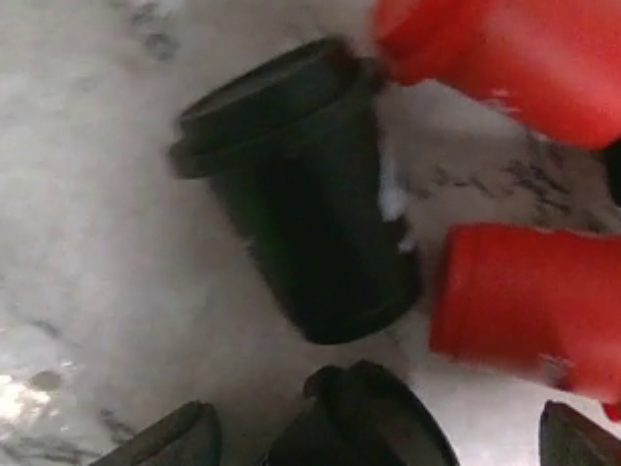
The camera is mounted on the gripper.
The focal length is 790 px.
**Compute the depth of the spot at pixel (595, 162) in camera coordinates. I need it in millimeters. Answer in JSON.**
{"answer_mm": 151}

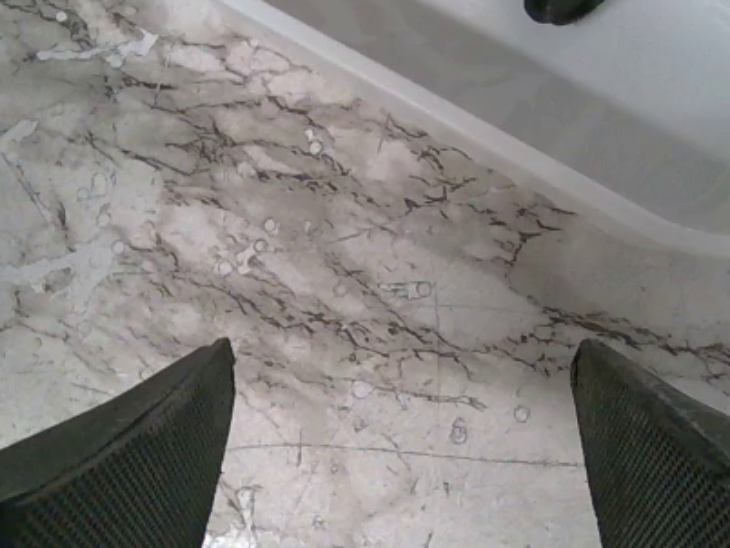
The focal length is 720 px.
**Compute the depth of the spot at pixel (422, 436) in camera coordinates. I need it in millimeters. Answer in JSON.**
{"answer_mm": 241}

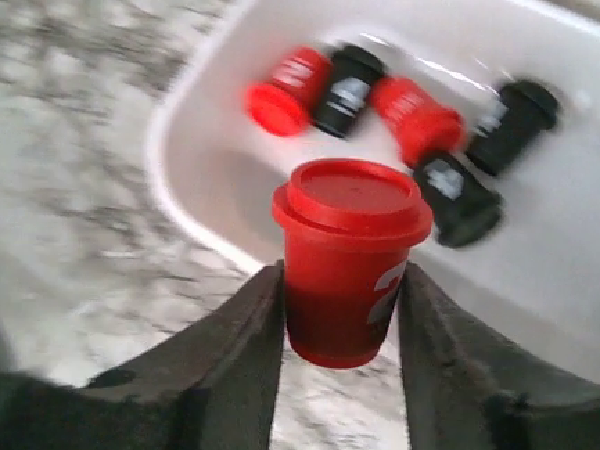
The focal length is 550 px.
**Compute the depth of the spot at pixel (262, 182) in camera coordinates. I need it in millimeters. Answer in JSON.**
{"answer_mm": 295}

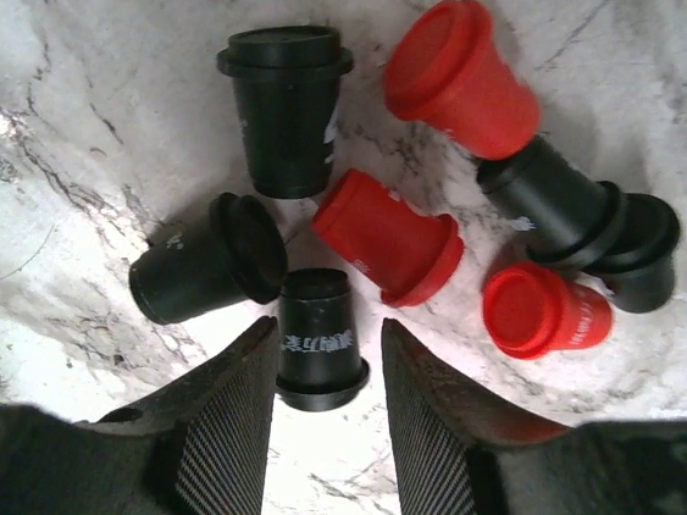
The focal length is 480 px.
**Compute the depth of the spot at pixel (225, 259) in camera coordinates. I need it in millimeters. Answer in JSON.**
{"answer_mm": 131}

